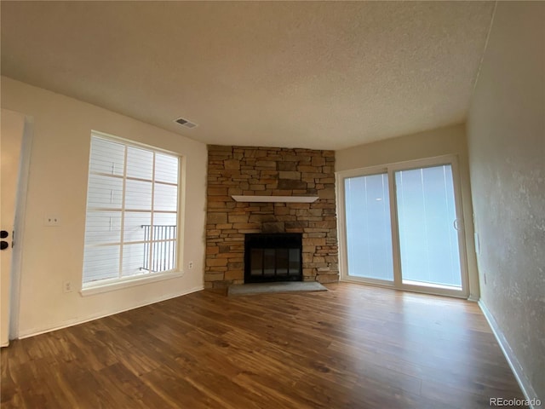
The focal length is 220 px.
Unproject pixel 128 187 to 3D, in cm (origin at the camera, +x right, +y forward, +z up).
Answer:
(-197, 303, 24)

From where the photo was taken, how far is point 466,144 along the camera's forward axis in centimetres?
311

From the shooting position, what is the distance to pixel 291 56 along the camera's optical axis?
1.85m

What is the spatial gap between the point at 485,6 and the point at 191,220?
3770 mm

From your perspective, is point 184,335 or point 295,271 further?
point 295,271

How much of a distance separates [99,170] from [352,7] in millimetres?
3135

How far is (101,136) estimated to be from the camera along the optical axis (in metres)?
2.77

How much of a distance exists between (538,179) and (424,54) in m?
1.35

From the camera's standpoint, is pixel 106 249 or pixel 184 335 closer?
pixel 184 335

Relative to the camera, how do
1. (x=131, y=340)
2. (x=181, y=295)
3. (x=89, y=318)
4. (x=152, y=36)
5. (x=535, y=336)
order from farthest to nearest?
(x=181, y=295) > (x=89, y=318) > (x=131, y=340) > (x=152, y=36) > (x=535, y=336)

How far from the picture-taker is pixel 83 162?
2506mm

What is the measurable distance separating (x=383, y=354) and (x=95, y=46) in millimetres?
3310

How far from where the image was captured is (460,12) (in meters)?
1.47

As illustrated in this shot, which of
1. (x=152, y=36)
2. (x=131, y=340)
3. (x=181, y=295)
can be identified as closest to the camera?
(x=152, y=36)

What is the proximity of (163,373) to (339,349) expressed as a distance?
1.33 metres

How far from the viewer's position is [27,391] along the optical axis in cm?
139

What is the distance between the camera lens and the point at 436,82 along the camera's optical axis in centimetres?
220

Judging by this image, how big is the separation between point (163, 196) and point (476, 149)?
4.11 m

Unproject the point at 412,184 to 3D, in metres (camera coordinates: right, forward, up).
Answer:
(2.25, 3.57, 0.32)

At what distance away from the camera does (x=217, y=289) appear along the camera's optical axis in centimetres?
364

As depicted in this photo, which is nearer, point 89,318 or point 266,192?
point 89,318

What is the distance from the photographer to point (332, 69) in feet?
6.57

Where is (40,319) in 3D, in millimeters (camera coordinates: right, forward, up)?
(-2253, 2158, -1112)
